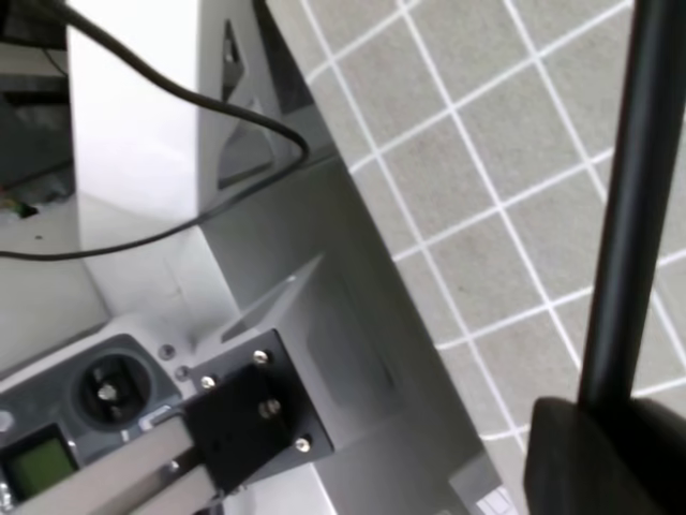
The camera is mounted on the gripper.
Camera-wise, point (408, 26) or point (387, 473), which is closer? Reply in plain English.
Of point (387, 473) and point (408, 26), the one nearer the lens is point (408, 26).
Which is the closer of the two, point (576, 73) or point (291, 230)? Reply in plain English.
Of point (291, 230) and point (576, 73), the one nearer the lens is point (576, 73).
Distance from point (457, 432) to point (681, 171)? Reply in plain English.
Going straight from point (681, 171) to point (457, 432) covers 404 mm.
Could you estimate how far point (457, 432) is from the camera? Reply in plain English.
Along the camera's viewing axis, point (457, 432) is 615 mm out.
